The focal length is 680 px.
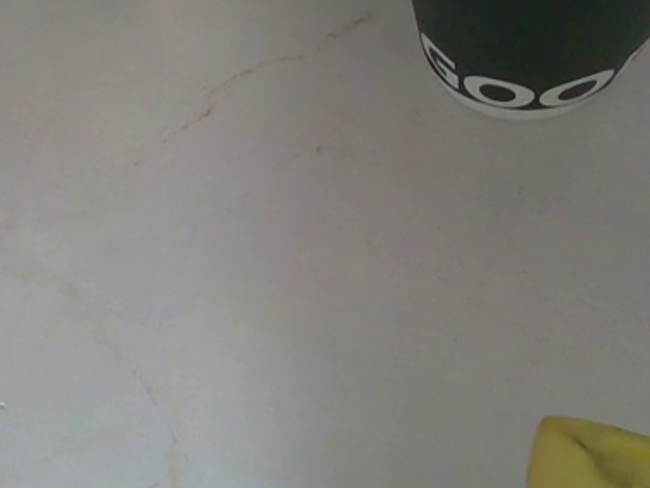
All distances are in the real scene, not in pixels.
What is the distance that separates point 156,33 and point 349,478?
0.561ft

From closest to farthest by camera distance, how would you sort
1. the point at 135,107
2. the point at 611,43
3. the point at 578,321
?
1. the point at 611,43
2. the point at 578,321
3. the point at 135,107

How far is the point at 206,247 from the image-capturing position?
223 millimetres

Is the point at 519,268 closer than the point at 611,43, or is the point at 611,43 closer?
the point at 611,43

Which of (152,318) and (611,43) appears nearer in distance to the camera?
(611,43)

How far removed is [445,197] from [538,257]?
0.105ft

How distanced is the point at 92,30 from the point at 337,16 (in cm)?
9.7

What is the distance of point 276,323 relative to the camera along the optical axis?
8.37 inches

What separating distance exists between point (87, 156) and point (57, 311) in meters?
0.058

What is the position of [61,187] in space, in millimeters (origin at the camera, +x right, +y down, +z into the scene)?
(-96, -21, 237)

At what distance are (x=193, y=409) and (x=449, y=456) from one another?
0.248 feet

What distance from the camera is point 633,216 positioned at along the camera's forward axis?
20.7 cm

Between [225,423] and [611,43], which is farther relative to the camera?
[225,423]

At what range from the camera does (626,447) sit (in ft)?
0.290

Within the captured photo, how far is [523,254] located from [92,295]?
0.138 meters

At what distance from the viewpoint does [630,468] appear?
82 millimetres

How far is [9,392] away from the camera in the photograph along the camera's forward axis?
21.8 centimetres

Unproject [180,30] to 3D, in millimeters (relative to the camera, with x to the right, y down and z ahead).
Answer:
(-55, -81, 249)

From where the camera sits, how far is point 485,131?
220 mm

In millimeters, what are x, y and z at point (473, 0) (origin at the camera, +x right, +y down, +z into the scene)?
(34, -56, 157)

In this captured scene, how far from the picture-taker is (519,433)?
19.5 cm

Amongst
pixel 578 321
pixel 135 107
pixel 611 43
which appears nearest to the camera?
pixel 611 43

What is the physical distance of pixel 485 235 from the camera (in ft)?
0.694
